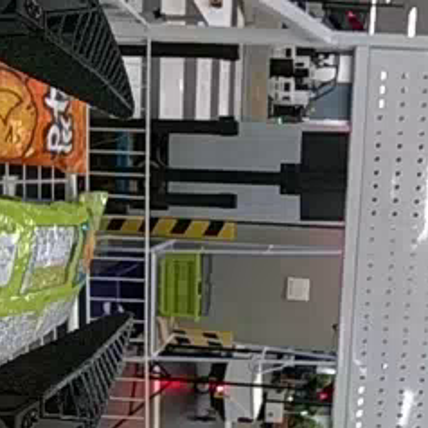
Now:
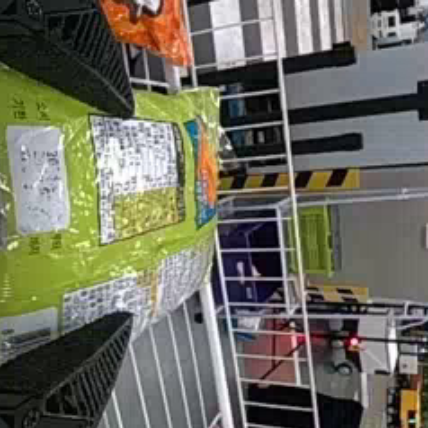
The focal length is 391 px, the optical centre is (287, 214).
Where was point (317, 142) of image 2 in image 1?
[196, 197]
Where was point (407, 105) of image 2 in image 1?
[271, 180]
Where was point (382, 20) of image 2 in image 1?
[278, 84]
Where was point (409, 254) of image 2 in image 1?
[271, 303]
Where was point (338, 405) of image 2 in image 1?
out of view
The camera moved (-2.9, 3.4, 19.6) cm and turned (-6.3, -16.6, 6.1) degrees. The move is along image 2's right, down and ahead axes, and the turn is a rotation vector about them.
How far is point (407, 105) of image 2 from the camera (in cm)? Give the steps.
Match in image 1: (271, 180)
Lens distortion: small
Corrected for the turn = (271, 180) rotated by (6.3, 16.6, -6.1) degrees = (381, 130)
Disparity in x = 381 - 407 = -26 px
Pixels from centre = 381 - 287 = 94 px
Depth = (focal length · move right - pixels from centre · move ahead) / disparity = (391 · (-2.9) - 94 · 19.6) / (-26) = (-1133.9 - 1842.4) / (-26) = -2976.3 / (-26) = 114.5 cm
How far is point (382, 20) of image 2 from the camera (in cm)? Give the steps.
Match in image 1: (278, 84)
Lens distortion: small
Corrected for the turn = (278, 84) rotated by (6.3, 16.6, -6.1) degrees = (378, 25)
Disparity in y = 25 - 20 = 5 px, too small to triangulate
Estimated depth ≈ 897.6 cm
